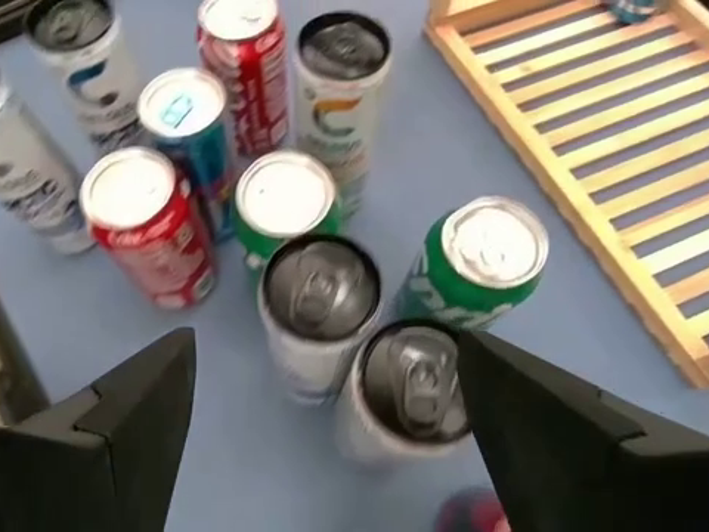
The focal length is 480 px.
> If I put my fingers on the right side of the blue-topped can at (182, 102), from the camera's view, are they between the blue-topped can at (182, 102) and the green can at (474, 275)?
yes
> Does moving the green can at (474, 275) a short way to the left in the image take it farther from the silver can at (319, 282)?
no
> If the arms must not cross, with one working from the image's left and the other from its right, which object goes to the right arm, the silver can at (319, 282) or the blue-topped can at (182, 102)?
the silver can
